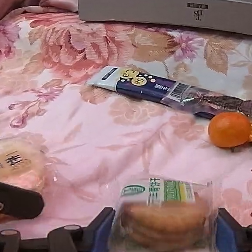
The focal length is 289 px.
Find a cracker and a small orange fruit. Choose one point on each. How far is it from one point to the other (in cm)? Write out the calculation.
Cracker: at (6, 167), depth: about 17.6 cm
Small orange fruit: at (229, 128), depth: about 23.2 cm
Difference in the image plane: about 16.4 cm
Depth difference = 23.2 - 17.6 = 5.6 cm
Straight-line distance = sqrt(difference in the image plane^2 + depth difference^2) = sqrt(16.4^2 + 5.6^2) = 17.3 cm
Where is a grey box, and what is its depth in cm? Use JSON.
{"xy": [211, 20], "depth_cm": 28.9}
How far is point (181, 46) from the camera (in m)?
0.312
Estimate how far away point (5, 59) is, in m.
0.370
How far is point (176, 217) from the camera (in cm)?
12.0
